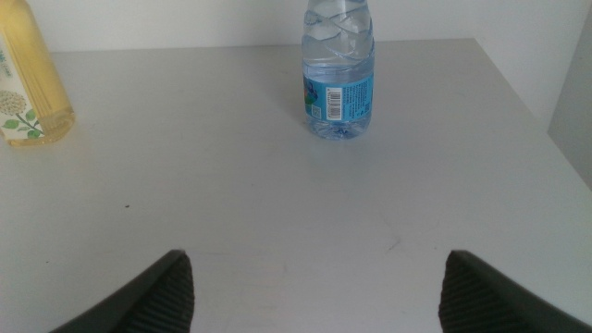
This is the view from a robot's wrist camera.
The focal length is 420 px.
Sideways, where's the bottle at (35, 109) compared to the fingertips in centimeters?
left by 26.1
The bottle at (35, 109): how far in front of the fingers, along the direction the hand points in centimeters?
30.0
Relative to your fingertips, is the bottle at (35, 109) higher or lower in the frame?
higher
